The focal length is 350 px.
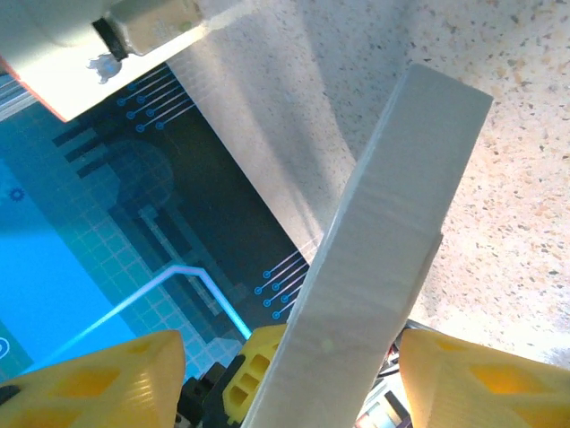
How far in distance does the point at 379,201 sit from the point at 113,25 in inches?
14.83

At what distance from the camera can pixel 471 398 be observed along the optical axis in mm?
59

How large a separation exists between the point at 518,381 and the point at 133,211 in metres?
0.823

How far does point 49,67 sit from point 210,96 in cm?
26.4

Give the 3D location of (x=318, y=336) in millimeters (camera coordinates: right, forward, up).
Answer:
(9, 90, -31)

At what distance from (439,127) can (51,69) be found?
1.424 feet

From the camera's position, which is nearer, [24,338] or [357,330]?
[357,330]

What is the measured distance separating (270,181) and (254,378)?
43.3cm

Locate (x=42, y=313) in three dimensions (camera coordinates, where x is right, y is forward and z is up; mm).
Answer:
(-518, 742, -213)

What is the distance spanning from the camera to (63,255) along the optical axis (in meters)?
0.759

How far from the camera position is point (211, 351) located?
80.2 cm

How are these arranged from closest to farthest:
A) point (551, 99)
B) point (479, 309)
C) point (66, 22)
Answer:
point (551, 99) → point (479, 309) → point (66, 22)

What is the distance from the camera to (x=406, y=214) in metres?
0.088

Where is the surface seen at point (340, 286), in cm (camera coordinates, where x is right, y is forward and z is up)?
(1.4, 8.9, -1.8)

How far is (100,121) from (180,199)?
249mm

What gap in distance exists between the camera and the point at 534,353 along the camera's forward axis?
23.7 centimetres

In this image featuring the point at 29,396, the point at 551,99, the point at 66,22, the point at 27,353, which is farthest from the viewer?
the point at 27,353

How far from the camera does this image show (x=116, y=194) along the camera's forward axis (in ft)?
2.584

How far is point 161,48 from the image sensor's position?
0.456 meters

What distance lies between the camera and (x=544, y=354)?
0.228 meters

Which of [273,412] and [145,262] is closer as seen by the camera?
[273,412]

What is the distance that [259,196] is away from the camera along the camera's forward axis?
851mm

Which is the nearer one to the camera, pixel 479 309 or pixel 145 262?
pixel 479 309
